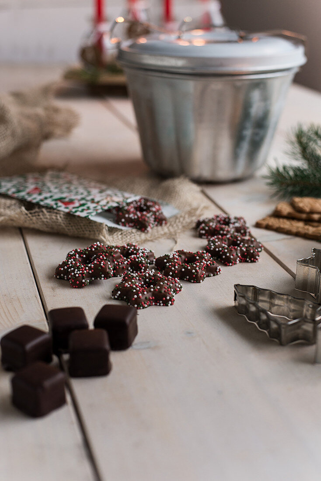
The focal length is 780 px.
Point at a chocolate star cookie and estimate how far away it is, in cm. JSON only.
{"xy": [147, 289], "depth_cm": 53.2}
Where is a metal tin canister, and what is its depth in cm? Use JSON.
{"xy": [209, 99], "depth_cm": 67.9}
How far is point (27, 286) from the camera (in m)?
0.549
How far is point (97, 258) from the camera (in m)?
0.561
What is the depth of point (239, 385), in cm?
46.7
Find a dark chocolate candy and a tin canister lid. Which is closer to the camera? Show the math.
Dark chocolate candy: pixel (38, 389), depth ≈ 44.0 cm
Tin canister lid: pixel (214, 51), depth ≈ 65.6 cm
Comparison: 44.0 < 65.6
Closer to the camera: dark chocolate candy
